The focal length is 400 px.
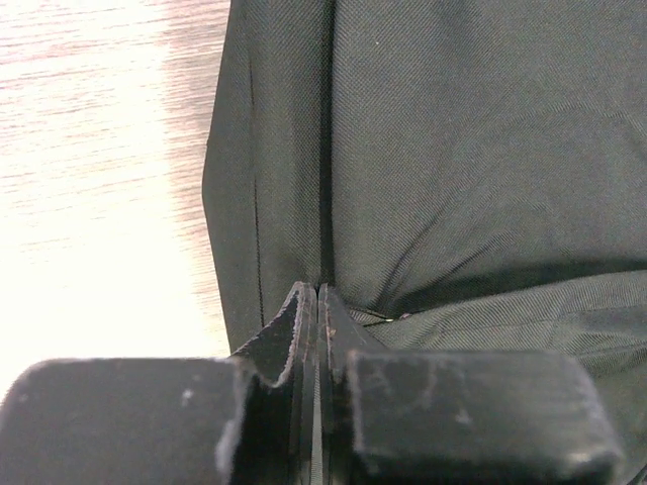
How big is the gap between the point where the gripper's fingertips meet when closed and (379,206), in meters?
0.04

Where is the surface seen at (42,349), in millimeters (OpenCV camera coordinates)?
(-186, 69, 259)

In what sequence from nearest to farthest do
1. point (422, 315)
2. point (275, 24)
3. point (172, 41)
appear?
point (275, 24) → point (422, 315) → point (172, 41)

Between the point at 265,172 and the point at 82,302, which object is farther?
the point at 82,302

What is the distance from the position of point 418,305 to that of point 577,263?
0.09 m

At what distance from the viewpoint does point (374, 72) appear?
15.0 centimetres

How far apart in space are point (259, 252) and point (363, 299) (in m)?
0.05

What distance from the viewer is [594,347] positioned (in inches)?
8.20

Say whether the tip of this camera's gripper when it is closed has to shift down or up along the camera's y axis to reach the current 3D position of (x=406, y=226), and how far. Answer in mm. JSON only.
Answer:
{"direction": "up", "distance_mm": 26}

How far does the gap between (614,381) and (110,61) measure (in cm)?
35.1

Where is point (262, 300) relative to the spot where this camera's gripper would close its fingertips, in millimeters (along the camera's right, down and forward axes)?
(-23, 5, 19)

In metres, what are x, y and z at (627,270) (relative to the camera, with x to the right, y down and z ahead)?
(0.165, 0.014, 0.214)

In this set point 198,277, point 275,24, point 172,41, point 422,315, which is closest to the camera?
point 275,24

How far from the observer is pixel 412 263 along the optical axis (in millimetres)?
176

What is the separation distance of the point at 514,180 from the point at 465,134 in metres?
0.04

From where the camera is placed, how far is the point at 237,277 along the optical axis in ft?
0.58

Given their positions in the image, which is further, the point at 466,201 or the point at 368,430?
the point at 466,201

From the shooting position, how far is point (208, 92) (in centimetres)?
23.8

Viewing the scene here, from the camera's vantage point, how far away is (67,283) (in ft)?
0.83

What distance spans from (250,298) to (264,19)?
0.11 meters

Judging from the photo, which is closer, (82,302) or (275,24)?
(275,24)

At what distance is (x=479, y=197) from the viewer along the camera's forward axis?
0.599 ft

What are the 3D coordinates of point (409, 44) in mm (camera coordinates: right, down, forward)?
(33, -77, 152)

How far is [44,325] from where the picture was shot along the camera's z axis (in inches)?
10.06

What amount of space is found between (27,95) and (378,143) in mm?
209

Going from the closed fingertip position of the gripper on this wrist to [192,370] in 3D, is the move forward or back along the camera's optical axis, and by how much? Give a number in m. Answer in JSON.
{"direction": "back", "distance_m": 0.116}

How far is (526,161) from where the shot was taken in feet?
0.62
